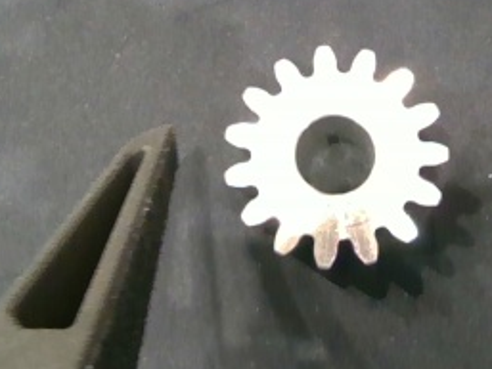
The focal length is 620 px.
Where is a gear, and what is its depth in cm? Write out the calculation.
Location: (345, 98)
Endpoints: (245, 160), (447, 152)
Span in pixels = √((447 - 245)² + (160 - 152)²) = 202 px
Real span ≈ 3.8 cm
Distance from the camera = focal length · real span / span in pixels = 620 · 3.8 / 202 = 11.7 cm
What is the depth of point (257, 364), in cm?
13.8
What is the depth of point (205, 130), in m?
0.144
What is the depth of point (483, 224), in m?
0.140
